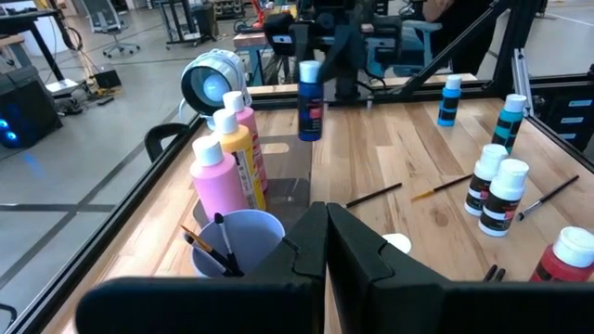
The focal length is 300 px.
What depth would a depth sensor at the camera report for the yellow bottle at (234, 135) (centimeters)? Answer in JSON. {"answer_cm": 37.6}
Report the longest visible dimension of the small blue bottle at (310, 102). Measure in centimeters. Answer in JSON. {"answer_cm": 10.1}
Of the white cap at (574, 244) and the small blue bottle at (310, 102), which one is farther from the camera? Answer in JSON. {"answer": "small blue bottle"}
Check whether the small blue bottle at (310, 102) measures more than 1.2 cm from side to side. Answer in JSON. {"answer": true}
